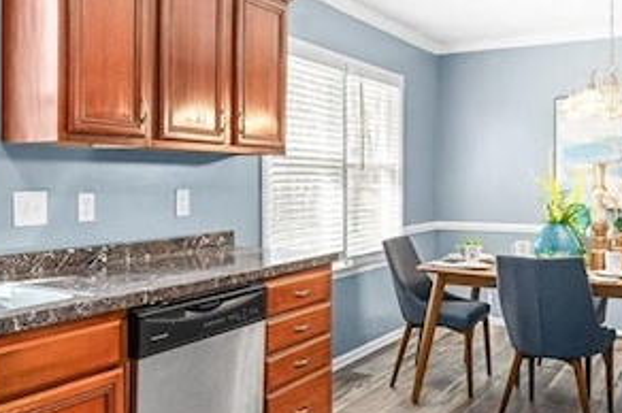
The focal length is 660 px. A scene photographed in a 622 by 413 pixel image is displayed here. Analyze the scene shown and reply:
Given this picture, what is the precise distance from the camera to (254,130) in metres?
3.13

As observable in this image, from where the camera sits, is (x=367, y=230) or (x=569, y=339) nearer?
(x=569, y=339)

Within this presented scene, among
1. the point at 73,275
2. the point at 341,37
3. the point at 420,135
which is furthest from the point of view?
the point at 420,135

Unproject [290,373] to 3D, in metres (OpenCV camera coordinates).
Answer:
(-0.07, 0.71, 2.89)

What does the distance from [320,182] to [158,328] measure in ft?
7.40

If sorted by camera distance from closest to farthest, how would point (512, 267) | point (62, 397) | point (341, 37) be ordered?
point (62, 397), point (512, 267), point (341, 37)

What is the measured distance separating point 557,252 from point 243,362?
6.01ft

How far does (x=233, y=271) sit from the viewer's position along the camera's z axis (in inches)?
101

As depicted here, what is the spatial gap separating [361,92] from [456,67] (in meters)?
1.47

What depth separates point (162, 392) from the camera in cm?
227

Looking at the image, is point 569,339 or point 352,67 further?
point 352,67

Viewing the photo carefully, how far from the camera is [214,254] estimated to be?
3204 mm

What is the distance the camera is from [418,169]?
5517 mm

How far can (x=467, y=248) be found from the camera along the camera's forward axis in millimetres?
3906

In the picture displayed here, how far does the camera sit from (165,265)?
284 centimetres

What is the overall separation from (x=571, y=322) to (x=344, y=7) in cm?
257

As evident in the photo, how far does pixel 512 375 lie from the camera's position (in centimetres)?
330

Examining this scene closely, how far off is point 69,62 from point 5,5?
1.18ft

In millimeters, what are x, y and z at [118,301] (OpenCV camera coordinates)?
(-582, 288, 2122)

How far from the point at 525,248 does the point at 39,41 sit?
9.24ft

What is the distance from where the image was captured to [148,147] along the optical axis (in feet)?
8.65

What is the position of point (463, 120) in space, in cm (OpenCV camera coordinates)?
(136, -77, 571)

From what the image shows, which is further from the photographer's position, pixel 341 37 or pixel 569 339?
pixel 341 37
